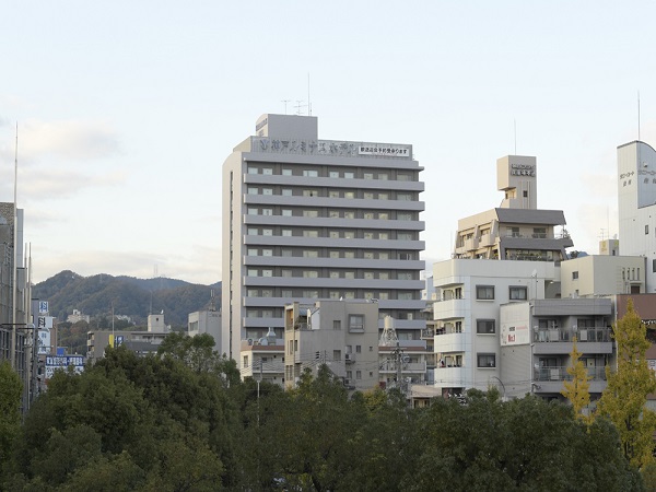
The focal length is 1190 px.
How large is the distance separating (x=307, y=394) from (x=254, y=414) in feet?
45.6

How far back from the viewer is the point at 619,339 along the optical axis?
66938 millimetres

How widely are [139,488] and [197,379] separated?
18.7 meters

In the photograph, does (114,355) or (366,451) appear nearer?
(366,451)

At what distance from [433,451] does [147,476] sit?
10672mm

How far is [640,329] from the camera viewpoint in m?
67.5

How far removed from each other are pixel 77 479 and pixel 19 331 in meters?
41.9

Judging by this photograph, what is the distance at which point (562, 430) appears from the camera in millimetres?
35562

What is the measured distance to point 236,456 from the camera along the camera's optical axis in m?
56.0

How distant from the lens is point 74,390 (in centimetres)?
4856

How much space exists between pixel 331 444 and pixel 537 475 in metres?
12.6

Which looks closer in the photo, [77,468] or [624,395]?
[77,468]

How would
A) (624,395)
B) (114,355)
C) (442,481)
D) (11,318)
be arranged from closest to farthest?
(442,481) < (114,355) < (624,395) < (11,318)

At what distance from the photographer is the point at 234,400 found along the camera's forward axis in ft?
262

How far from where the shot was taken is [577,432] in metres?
37.2

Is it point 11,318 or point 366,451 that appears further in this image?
point 11,318

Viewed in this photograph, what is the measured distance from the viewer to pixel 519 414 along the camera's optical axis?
35.7 meters

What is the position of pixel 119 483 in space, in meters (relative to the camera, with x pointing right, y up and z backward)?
(-6.99, -7.98, -39.88)

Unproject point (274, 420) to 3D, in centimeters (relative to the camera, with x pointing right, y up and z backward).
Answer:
(-220, -723, -4925)

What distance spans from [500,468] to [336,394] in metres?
20.7

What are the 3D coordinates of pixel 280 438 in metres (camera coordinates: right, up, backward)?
(-1.89, -7.67, -47.22)

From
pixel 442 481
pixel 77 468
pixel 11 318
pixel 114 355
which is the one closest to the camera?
pixel 442 481

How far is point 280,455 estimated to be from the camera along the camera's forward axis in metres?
47.3
